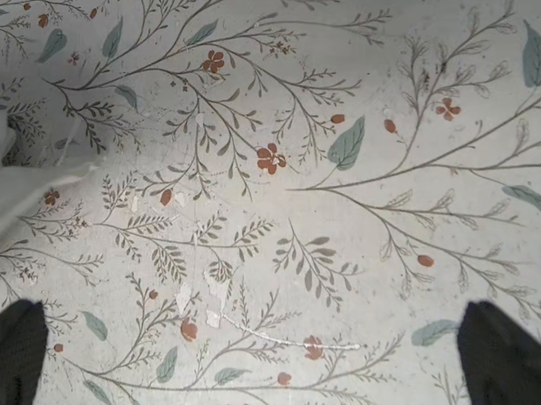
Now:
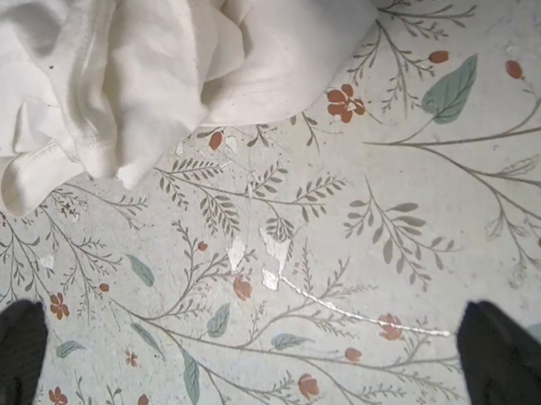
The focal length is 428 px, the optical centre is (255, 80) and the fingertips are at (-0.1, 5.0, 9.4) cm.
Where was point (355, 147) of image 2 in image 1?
[279, 194]
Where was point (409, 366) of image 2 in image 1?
[330, 381]
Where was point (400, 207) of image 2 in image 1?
[316, 241]
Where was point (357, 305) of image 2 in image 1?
[285, 331]
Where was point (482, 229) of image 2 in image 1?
[377, 253]
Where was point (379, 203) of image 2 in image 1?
[300, 239]
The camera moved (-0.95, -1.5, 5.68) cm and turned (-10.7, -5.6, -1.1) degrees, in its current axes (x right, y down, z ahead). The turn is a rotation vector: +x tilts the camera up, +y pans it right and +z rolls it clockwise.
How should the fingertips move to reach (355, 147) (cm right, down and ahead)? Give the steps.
Same point in image 1: (279, 194)
Lens distortion: small
With the camera's turn undone = (279, 194) rotated by (10.7, 5.6, 1.1) degrees = (319, 113)
Disparity in x = 319 − 355 = -36 px
Pixels from centre = 319 − 255 = 64 px
Depth = (focal length × move right − pixels from centre × move ahead) / disparity = (428 × (-0.95) − 64 × 5.68) / (-36) = (-406.6 − 363.52) / (-36) = -770.12 / (-36) = 21.4 cm
Right of the camera = (x − centre x) × depth / focal length = (355 − 255) × 21.4 / 428 = 5.0 cm
Down from the camera = (y − centre y) × depth / focal length = (147 − 80) × 21.4 / 428 = 3.4 cm
Offset = (right, down, depth) − fingertips = (5.0, 3.4, 21.4) − (-0.1, 5.0, 9.4) = (5.1, -1.6, 12.0) cm
Between the fingers? no
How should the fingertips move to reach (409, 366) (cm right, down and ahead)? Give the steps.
Same point in image 1: (330, 381)
Lens distortion: small
With the camera's turn undone = (330, 381) rotated by (10.7, 5.6, 1.1) degrees = (359, 280)
Disparity in y = 280 − 366 = -86 px
Pixels from centre = 280 − 80 = 200 px
Depth = (focal length × move down − pixels from centre × move ahead) / disparity = (428 × (-1.5) − 200 × 5.68) / (-86) = (-642 − 1136) / (-86) = -1778 / (-86) = 20.7 cm
Right of the camera ≈ 7.5 cm
Down from the camera ≈ 13.0 cm
Offset = (right, down, depth) − fingertips = (7.5, 13.0, 20.7) − (-0.1, 5.0, 9.4) = (7.6, 8.0, 11.3) cm
Between the fingers? no
